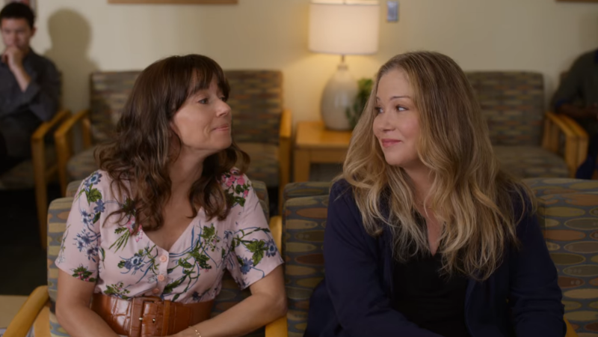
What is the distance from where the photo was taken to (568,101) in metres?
4.09

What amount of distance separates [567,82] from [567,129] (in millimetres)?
394

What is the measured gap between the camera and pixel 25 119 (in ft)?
12.4

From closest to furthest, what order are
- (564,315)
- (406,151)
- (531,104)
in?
(406,151) < (564,315) < (531,104)

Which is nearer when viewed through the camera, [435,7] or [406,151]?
[406,151]

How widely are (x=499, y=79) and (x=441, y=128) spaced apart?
2.75 m

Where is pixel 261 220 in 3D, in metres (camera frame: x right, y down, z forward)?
(-0.10, 0.14, 1.81)

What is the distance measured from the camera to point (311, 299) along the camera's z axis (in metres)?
1.79

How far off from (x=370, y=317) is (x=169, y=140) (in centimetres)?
68

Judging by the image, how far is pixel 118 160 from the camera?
1.76 m

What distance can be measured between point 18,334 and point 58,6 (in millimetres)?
2922

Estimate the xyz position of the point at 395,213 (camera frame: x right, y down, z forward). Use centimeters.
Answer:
(24, 11, 167)

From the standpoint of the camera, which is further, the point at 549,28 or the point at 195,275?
the point at 549,28

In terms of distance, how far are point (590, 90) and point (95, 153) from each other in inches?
126

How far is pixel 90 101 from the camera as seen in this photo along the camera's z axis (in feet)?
13.5

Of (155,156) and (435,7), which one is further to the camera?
(435,7)

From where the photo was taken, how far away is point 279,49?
4238 millimetres

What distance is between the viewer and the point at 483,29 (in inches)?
167

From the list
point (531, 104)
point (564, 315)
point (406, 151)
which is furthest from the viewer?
point (531, 104)

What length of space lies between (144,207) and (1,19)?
2.64m

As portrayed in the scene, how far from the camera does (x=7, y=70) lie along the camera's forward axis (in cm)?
384

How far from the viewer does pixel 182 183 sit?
1.80 meters

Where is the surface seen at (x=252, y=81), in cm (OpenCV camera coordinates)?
(-29, -54, 415)
